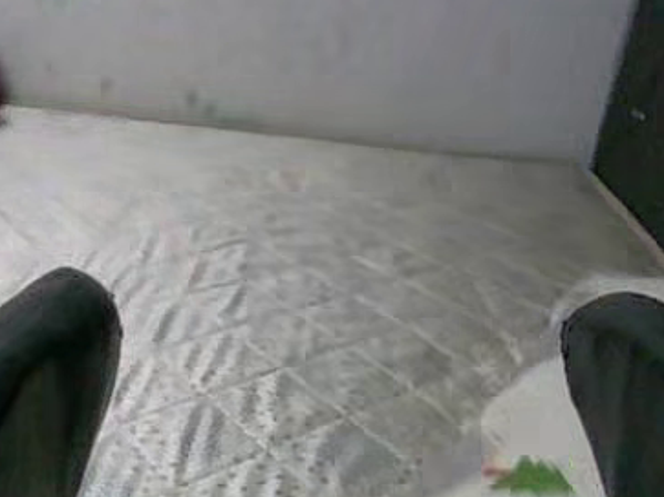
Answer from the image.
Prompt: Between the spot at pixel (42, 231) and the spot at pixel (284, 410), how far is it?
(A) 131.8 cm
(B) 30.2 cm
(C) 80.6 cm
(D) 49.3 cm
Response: D

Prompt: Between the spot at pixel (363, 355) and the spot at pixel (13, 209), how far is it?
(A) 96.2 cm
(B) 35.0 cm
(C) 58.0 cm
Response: C

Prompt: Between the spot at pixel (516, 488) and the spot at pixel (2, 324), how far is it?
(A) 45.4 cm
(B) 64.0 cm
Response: A

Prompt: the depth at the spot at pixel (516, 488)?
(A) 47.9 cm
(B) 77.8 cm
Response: A

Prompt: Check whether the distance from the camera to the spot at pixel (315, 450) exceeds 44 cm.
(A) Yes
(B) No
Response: A

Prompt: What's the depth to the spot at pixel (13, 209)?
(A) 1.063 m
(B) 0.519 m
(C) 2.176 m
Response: A

